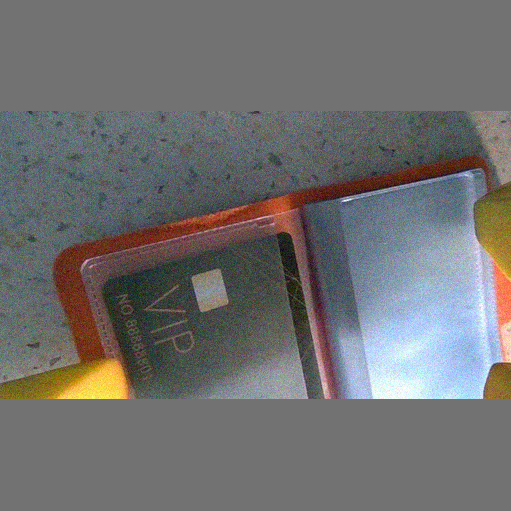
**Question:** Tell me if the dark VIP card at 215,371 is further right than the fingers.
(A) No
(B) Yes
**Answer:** (A)

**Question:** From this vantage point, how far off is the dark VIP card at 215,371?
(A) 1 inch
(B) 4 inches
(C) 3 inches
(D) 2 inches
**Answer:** (B)

